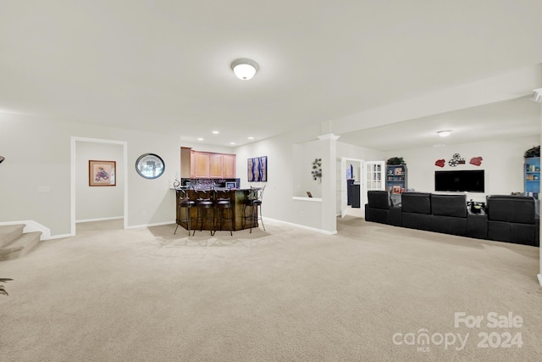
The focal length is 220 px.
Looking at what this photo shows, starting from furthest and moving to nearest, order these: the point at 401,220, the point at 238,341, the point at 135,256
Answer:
the point at 401,220, the point at 135,256, the point at 238,341

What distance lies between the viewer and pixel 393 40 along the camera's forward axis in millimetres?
2123

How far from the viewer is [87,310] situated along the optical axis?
2.12m

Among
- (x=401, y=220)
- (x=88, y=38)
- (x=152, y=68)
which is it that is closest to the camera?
(x=88, y=38)

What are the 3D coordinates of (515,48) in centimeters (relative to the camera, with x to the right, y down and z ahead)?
(247, -134, 225)

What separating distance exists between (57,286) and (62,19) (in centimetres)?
279

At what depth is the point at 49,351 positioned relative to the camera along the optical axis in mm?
1620

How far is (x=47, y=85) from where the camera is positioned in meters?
3.08

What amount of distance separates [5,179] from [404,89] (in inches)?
288

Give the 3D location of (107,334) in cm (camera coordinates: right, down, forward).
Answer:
(-133, 124, 180)

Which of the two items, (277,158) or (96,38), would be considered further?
(277,158)

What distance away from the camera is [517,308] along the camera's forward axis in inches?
84.7

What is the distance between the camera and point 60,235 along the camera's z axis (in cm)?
481

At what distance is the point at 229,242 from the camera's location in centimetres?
445

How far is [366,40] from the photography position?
2127 mm

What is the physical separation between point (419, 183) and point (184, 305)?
9.56 metres

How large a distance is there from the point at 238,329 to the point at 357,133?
17.1 feet

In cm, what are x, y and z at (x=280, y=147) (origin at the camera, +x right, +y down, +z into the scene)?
(28, -95, 641)

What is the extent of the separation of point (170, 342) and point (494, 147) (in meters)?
10.1

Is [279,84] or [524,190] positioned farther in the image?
[524,190]

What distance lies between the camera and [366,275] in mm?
2889

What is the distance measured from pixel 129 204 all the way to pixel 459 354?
6480mm

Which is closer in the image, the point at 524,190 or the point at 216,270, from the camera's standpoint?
the point at 216,270
